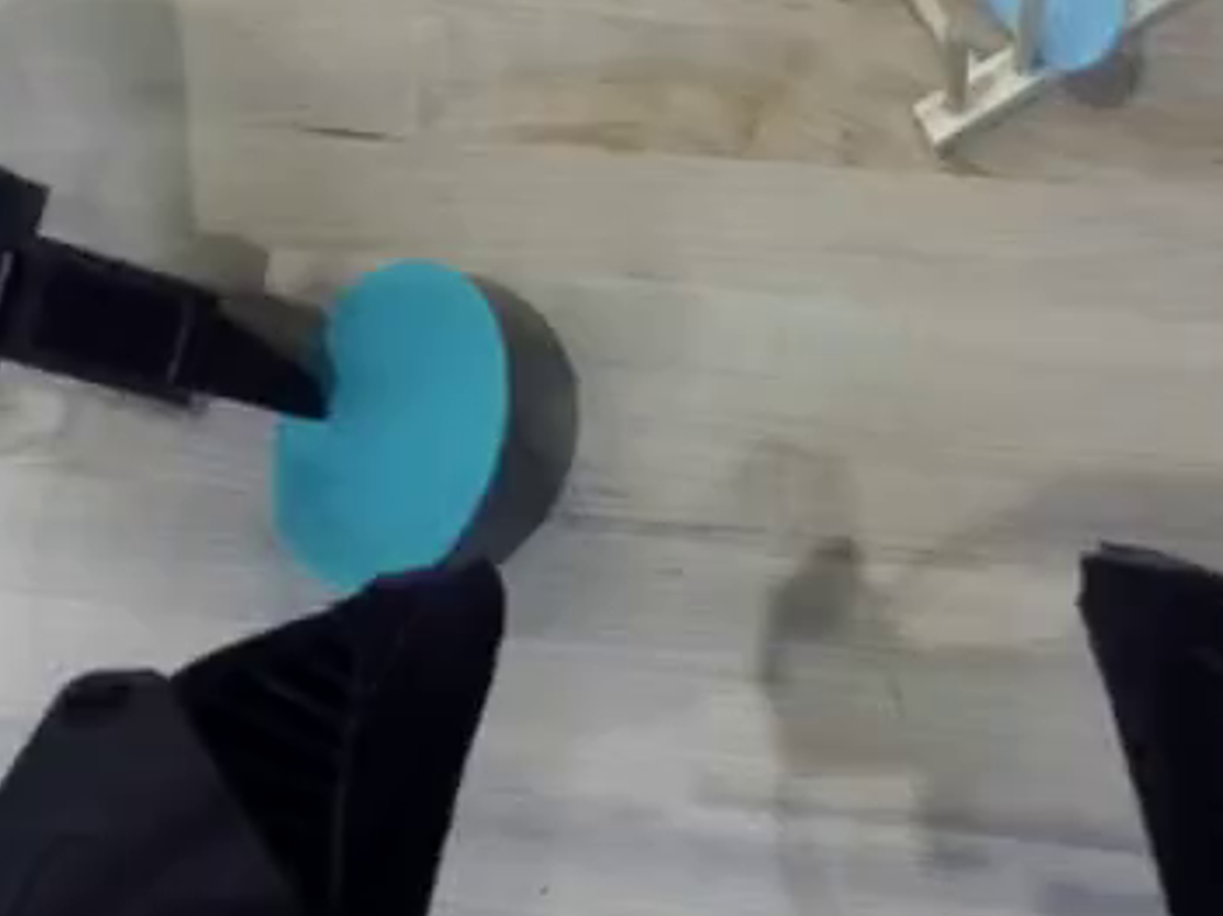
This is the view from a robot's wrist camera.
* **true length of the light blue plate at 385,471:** 0.114 metres
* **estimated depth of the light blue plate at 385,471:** 0.434 metres
